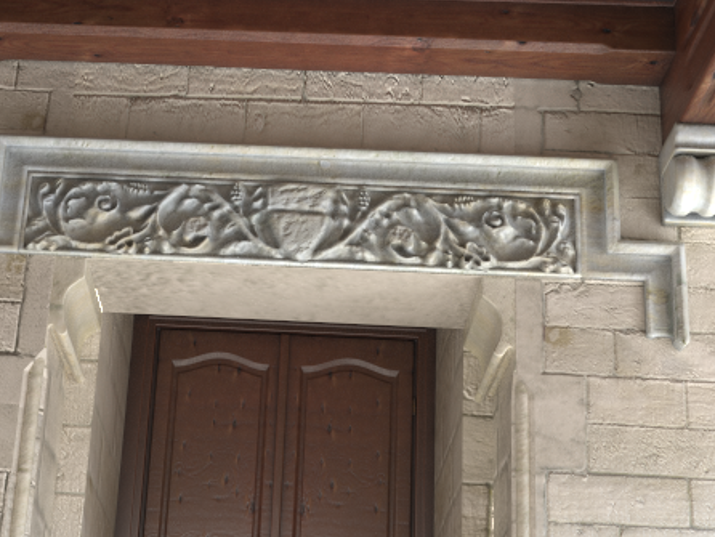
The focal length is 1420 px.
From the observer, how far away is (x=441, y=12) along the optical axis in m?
4.09

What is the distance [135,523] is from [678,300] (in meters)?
2.00

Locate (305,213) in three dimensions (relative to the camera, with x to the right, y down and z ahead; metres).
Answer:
(-0.15, -0.15, 3.98)

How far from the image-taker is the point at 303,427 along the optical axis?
500 cm

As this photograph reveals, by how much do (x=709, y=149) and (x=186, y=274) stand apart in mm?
1459

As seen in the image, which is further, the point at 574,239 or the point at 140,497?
the point at 140,497

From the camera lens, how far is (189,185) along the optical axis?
158 inches

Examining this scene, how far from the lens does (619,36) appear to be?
408 centimetres

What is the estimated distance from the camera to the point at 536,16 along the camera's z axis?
4.10 meters

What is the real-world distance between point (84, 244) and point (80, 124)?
398 mm

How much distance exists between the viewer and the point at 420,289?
4055mm

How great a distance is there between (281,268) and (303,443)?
1199mm

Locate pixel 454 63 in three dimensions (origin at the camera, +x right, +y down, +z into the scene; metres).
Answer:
(0.27, -0.58, 4.13)

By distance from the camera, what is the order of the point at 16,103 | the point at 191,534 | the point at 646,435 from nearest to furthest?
the point at 646,435
the point at 16,103
the point at 191,534

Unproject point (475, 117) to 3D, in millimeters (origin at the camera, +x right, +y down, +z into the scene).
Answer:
(333, -429, 4164)

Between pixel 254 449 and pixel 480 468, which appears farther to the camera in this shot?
pixel 254 449

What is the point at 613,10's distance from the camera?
13.5 feet

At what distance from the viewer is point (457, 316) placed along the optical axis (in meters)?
4.23

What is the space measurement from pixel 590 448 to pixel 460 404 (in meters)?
0.58

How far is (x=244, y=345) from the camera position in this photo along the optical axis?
5.11 meters

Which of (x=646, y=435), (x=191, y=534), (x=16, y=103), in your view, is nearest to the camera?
(x=646, y=435)

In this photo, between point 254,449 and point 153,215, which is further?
point 254,449

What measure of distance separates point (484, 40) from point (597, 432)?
1131mm
